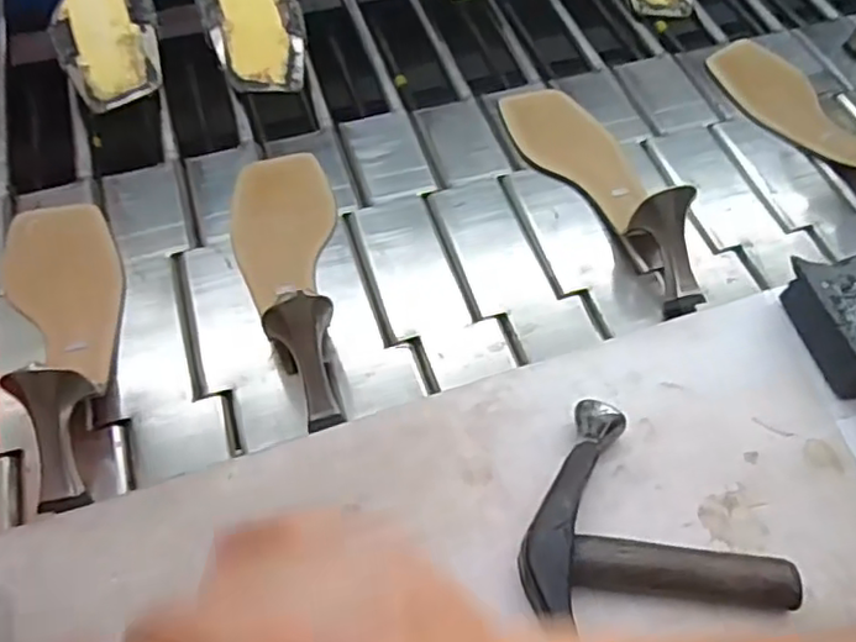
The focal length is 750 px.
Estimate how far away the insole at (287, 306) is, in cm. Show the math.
Endpoints: (297, 153), (310, 433)
Real size: about 19.4 cm
Apparent size = sqrt((310 - 297)^2 + (433 - 153)^2) = 280 px
Depth = focal length * real size / apparent size = 750 * 19.4 / 280 = 52.0 cm
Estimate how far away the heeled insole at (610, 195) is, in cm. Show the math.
Endpoints: (515, 93), (702, 303)
Real size: about 21.4 cm
Apparent size = sqrt((702 - 515)^2 + (303 - 93)^2) = 281 px
Depth = focal length * real size / apparent size = 750 * 21.4 / 281 = 57.1 cm
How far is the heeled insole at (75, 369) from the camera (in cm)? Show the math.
Endpoints: (62, 207), (62, 511)
Real size: about 19.6 cm
Apparent size = 511 - 207 = 304 px
Depth = focal length * real size / apparent size = 750 * 19.6 / 304 = 48.4 cm
